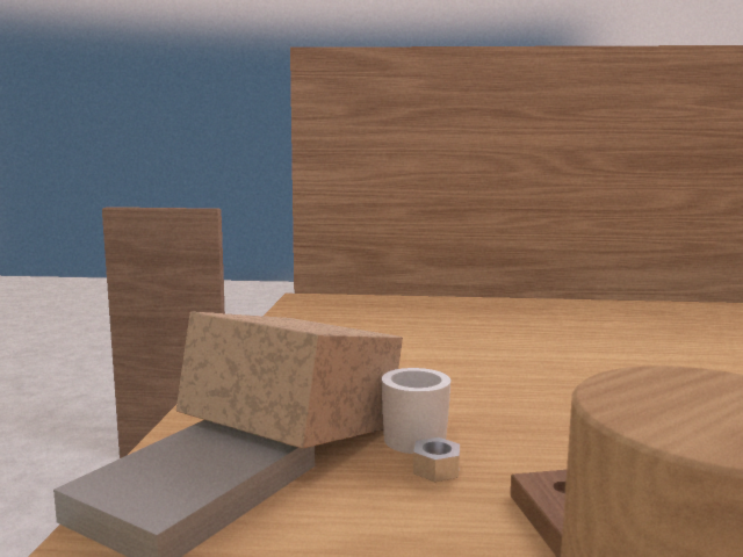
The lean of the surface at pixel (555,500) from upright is 90 degrees.
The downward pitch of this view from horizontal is 11 degrees.
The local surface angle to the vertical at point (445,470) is 0 degrees.
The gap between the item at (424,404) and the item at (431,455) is 0.5 cm.
